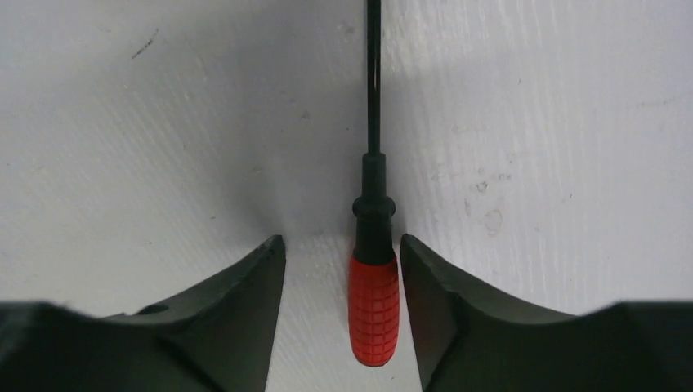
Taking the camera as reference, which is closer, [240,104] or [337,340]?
[240,104]

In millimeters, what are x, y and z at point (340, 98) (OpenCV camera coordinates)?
(-2, -36, 126)

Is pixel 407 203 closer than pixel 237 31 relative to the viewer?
No

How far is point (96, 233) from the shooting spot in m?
0.148

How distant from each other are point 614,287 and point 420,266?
0.129m

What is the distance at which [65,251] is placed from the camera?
15.1cm

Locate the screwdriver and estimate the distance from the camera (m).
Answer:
[375,306], 0.148 m

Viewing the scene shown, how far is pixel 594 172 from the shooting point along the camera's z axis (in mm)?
144

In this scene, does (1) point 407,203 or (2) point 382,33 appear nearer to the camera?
(2) point 382,33

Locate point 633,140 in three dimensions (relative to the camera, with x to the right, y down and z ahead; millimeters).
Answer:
(113, -23, 138)

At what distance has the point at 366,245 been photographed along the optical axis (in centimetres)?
14.1

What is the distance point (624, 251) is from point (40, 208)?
25.6 cm

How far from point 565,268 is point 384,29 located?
137 millimetres

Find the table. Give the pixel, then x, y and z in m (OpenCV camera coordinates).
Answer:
[572, 122], at (0.086, -0.029, 0.134)

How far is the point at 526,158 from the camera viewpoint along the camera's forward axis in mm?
140

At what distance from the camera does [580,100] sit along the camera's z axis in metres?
0.130

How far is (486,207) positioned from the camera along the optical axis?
0.149 m

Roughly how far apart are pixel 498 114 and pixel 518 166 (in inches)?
0.96

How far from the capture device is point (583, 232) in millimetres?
158
